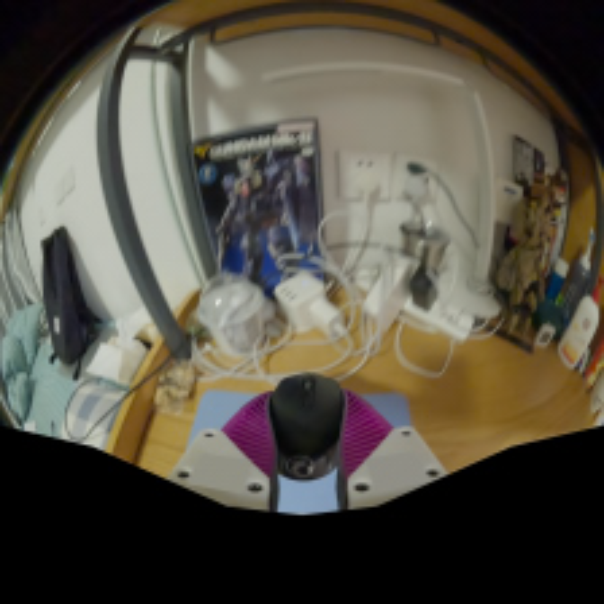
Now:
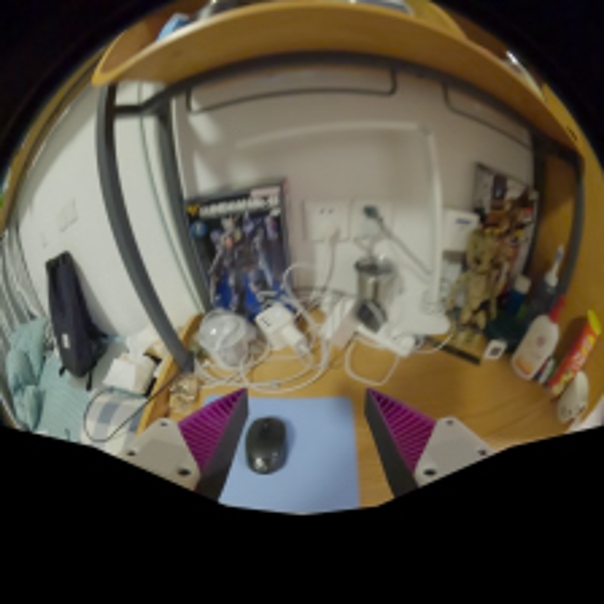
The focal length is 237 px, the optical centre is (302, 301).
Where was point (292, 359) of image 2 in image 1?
[322, 345]
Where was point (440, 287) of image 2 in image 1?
[490, 262]
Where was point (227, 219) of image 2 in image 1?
[245, 160]
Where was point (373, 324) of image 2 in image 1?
[426, 300]
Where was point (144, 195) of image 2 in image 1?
[146, 149]
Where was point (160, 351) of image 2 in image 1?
[153, 335]
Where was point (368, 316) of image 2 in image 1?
[424, 288]
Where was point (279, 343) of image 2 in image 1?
[304, 324]
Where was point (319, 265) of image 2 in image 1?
[353, 230]
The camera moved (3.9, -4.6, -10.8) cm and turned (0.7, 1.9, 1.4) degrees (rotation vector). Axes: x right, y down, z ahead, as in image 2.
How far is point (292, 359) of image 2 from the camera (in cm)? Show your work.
In image 1: (322, 345)
Lens distortion: small
With the camera's turn undone = (322, 345) rotated by (-0.7, -1.9, -1.4) degrees = (315, 347)
Parallax in x = 315 - 292 = 23 px
Pixels from centre = 315 - 302 = 13 px
Depth = (focal length * move right - pixels from centre * move ahead) / parallax = (237 * 3.9 - 13 * (-10.8)) / 23 = (924.3 - (-140.4)) / 23 = 1064.7 / 23 = 46.3 cm
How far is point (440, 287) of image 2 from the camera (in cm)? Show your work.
In image 1: (490, 262)
Lens distortion: too large to triangulate
Depth by eye ≈ 45.7 cm
